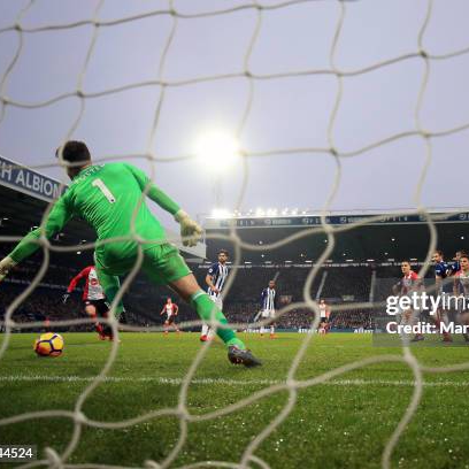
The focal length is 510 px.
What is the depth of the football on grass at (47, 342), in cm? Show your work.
Edges: (34, 344), (64, 344)
Physical size ≈ 36.4 cm
Size in the image = 64 - 34 = 30 px
Depth = focal length × physical size / size in the image = 510 × 36.4 / 30 = 618.8 cm
